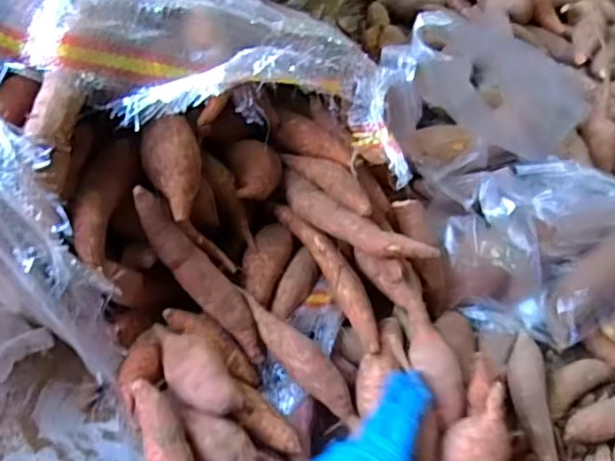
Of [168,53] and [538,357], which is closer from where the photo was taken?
[168,53]

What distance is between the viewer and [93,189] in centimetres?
44.5

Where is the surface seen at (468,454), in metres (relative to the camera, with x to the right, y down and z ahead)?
(0.109, 0.151, 0.420)

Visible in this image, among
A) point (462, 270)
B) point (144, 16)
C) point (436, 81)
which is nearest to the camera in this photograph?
point (144, 16)

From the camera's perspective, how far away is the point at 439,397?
45.5cm

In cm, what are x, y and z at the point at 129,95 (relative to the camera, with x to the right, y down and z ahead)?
(-12.6, -9.6, 43.3)

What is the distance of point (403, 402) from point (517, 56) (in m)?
0.318

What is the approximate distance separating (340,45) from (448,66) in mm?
87

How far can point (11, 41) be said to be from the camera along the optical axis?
16.51 inches

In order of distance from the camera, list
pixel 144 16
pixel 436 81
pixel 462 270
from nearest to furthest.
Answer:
pixel 144 16 → pixel 436 81 → pixel 462 270

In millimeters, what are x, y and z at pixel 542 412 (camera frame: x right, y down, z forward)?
(193, 149, 510)

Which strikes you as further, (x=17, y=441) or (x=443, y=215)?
(x=443, y=215)

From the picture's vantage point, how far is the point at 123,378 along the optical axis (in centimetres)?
44.3

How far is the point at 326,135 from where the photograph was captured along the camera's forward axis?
1.759ft

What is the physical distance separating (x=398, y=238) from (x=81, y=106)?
257mm

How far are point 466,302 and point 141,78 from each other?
1.113 feet

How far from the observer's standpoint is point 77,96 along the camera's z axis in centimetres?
41.3

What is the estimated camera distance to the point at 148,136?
47.2cm

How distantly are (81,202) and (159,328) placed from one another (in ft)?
0.365

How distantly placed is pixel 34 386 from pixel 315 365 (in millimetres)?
234

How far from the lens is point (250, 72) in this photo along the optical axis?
400 mm

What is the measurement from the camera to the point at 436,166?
58.9 centimetres
